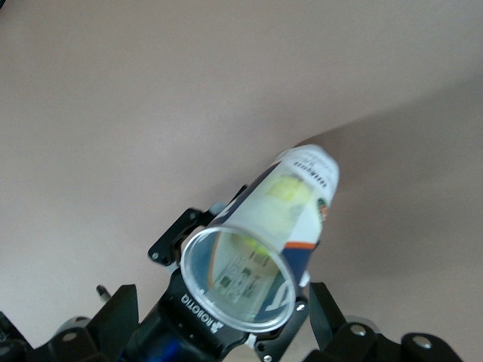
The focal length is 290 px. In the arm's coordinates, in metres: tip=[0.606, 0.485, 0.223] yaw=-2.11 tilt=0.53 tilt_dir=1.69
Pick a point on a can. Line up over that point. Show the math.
Can: at (244, 264)
Spot straight below the gripper: (311, 160)
Error right in the image: about -0.010 m
Error up in the image: about -0.024 m
Image right, in the arm's axes = (cos(yaw), sin(yaw)) = (cos(-2.11), sin(-2.11)) = (-0.513, -0.858)
Image up, in the arm's axes = (-sin(yaw), cos(yaw)) = (0.858, -0.513)
Move = error right * image right + error up * image up = -0.010 * (-0.513, -0.858) + (-0.024) * (0.858, -0.513) = (-0.015, 0.021) m
Target = tip + move = (0.606, 0.485) + (-0.015, 0.021) = (0.591, 0.506) m
Distance to move = sqrt((-0.015)^2 + 0.021^2) = 0.026 m
Already lined up (within 0.02 m)? 0.026 >= 0.02, so no
